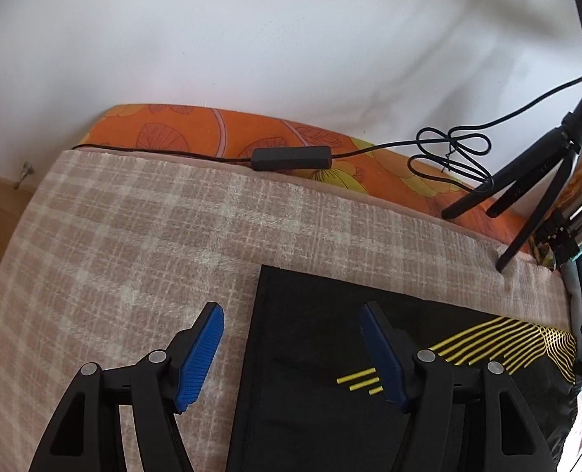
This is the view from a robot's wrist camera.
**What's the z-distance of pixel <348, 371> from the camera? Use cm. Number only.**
14

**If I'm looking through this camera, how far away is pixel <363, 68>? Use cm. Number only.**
19

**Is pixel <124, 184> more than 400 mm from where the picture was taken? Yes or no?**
no

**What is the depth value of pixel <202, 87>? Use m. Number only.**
0.23

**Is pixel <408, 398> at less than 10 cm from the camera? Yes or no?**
yes

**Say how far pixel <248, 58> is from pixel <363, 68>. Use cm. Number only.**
11

